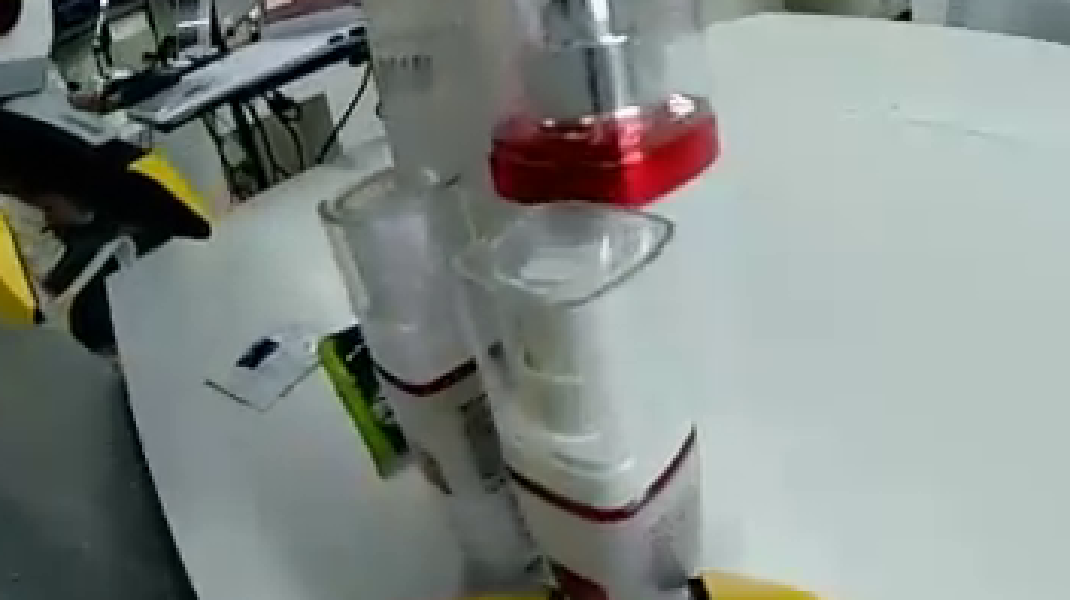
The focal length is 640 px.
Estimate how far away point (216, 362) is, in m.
0.310
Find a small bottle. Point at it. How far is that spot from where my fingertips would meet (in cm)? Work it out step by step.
Where the fingertips would meet: at (679, 558), depth ≈ 12.8 cm
Small bottle: at (568, 322), depth ≈ 8.0 cm
Ahead = object depth - fingertip depth = 8.0 - 12.8 = -4.8 cm
Right of the fingertips ≈ -1.9 cm
Down from the fingertips ≈ -5.2 cm
Distance = sqrt(ahead^2 + right^2 + down^2) = sqrt((-4.8)^2 + (-1.9)^2 + (-5.2)^2) = 7.3 cm
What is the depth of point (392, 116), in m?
0.146
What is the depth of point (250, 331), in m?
0.333
